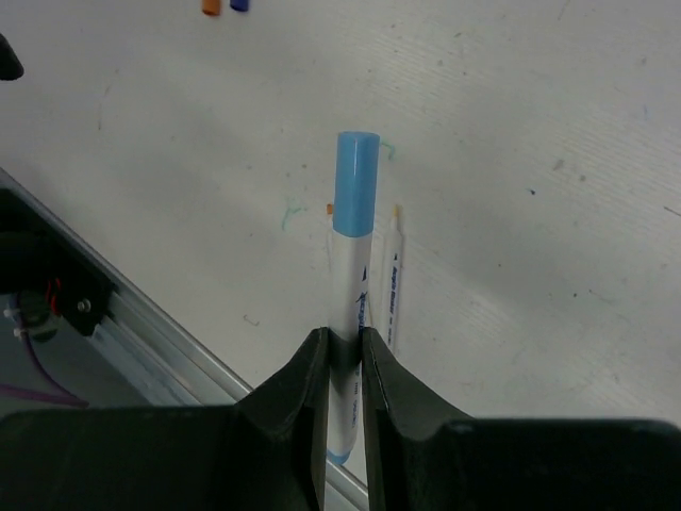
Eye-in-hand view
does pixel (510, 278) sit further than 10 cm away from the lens Yes.
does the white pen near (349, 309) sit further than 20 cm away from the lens No.
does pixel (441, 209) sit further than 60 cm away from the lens No.
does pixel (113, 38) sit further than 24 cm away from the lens Yes.
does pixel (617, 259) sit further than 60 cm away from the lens No.
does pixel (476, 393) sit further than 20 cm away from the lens Yes.
